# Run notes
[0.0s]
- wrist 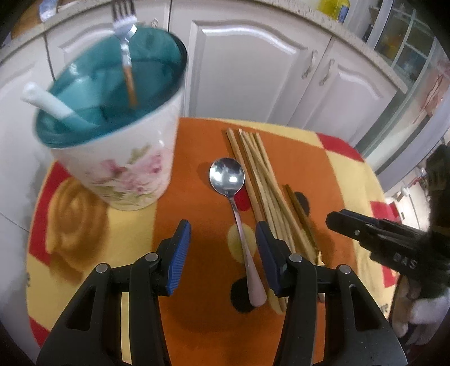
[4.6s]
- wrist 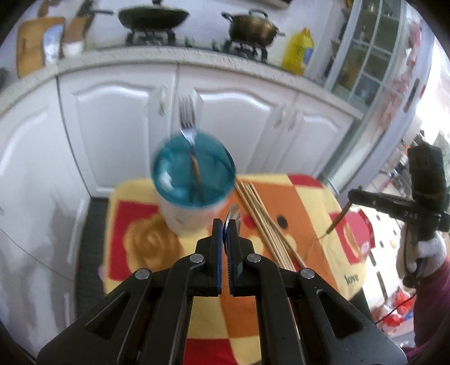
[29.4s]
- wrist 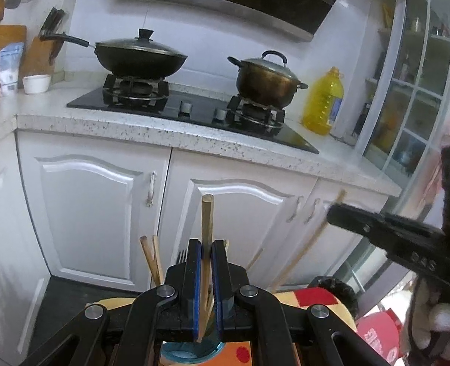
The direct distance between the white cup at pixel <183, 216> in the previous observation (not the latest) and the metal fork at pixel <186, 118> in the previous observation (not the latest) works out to 6 inches.
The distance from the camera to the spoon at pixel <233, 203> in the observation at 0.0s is 7 inches.
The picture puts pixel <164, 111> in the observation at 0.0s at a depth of 3 inches.
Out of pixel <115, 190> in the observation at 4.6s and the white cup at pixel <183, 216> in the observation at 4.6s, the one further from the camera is pixel <115, 190> in the observation at 4.6s.
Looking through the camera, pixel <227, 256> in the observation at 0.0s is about 6 inches away.
